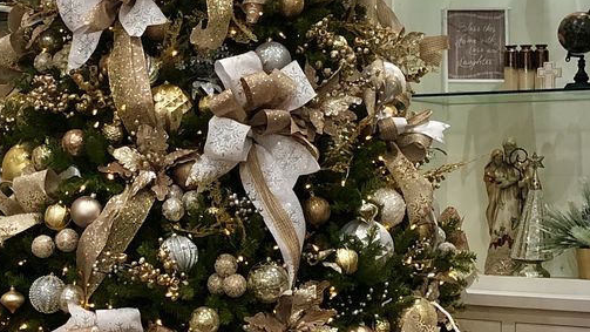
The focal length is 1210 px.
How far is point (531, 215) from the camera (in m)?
3.28
